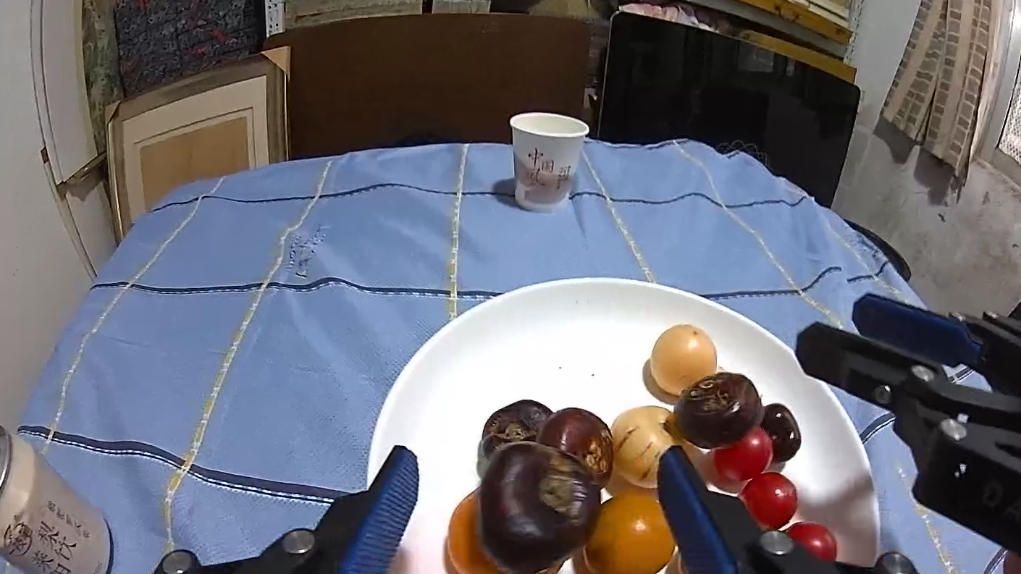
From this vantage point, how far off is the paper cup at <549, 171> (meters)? Approximately 0.381 m.
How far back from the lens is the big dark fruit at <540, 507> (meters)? Approximately 0.131 m.
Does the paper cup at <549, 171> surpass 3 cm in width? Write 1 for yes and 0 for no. 1
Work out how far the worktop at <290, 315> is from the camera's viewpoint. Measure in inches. Its depth is about 10.9 in.
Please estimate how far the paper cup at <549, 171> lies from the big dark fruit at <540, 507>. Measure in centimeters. ~32.4 cm
